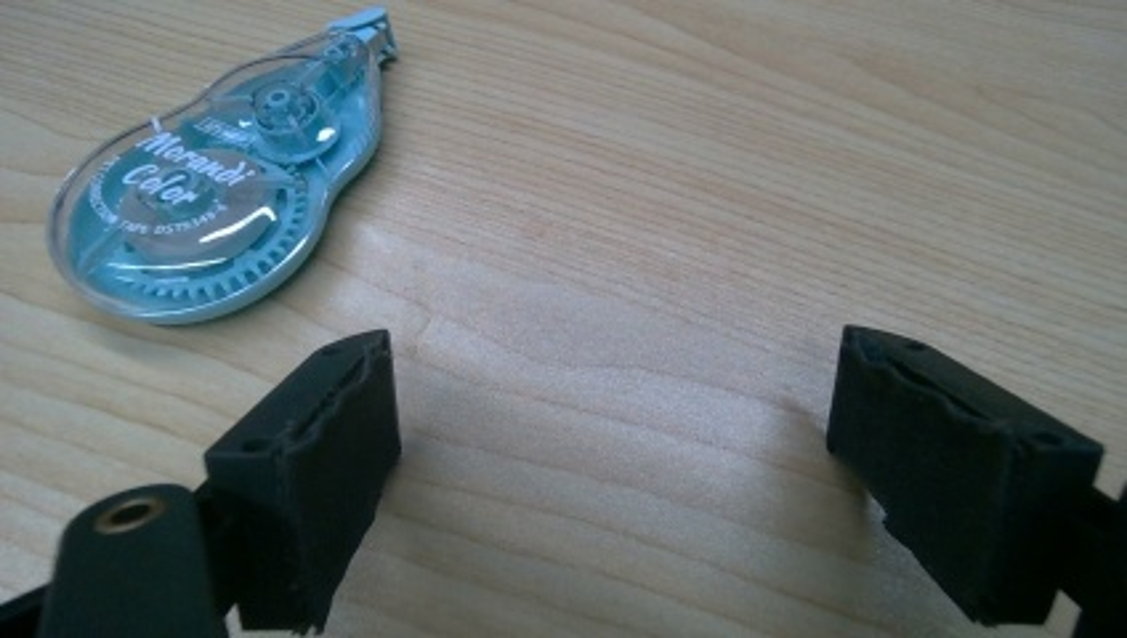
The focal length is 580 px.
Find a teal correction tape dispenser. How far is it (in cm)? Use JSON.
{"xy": [190, 208], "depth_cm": 11.3}
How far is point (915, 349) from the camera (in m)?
0.079
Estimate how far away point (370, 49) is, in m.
0.142
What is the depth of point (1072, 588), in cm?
5.9
